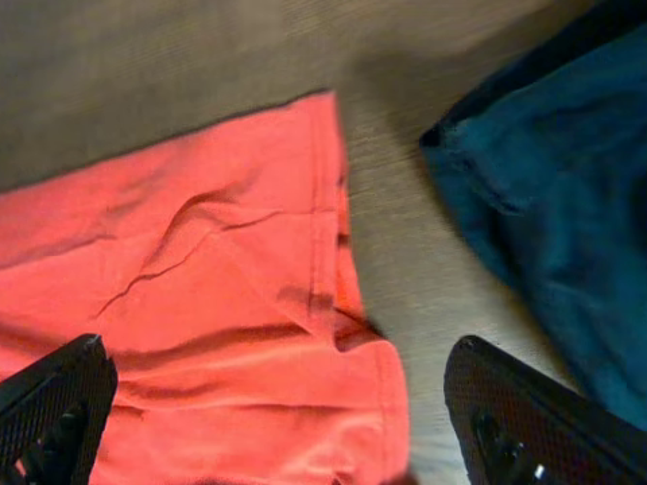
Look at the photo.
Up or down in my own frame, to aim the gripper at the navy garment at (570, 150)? up
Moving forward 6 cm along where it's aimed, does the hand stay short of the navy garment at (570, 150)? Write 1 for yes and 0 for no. 1
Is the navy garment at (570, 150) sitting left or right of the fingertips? right
